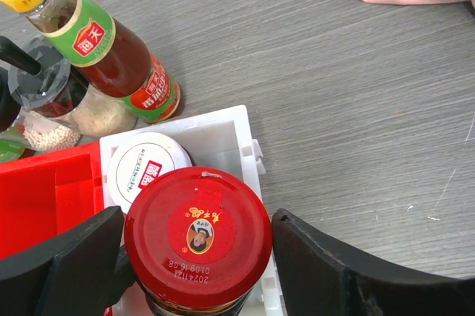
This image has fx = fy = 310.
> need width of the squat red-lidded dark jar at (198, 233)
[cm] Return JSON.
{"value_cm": 6.3}
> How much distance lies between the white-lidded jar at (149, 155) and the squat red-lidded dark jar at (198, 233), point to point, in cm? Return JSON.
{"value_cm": 9.8}
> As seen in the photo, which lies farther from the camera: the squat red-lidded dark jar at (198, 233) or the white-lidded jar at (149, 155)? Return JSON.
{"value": "white-lidded jar"}
